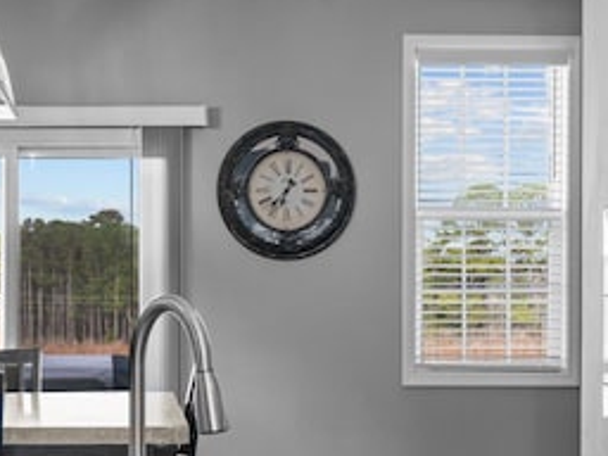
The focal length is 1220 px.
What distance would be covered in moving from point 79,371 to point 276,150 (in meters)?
1.33

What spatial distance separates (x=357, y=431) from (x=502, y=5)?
6.60ft

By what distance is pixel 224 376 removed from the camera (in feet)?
17.8

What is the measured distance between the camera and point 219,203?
5438 millimetres

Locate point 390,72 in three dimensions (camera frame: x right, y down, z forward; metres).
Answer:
(0.38, -0.69, 5.58)

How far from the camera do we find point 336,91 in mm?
5544

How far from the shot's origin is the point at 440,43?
562cm

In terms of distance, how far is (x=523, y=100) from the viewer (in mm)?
5686

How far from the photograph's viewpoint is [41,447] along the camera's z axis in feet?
10.9

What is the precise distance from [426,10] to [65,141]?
172 centimetres

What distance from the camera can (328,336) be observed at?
216 inches

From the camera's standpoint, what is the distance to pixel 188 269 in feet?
17.8

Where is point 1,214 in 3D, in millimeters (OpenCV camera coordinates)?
(-1359, -62, 5364)

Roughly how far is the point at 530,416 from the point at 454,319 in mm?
548

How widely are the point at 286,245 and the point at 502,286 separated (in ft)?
3.31

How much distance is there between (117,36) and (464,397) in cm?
224

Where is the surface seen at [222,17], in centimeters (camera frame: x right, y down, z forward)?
(-37, -94, 548)

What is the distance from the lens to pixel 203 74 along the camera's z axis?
17.9 ft
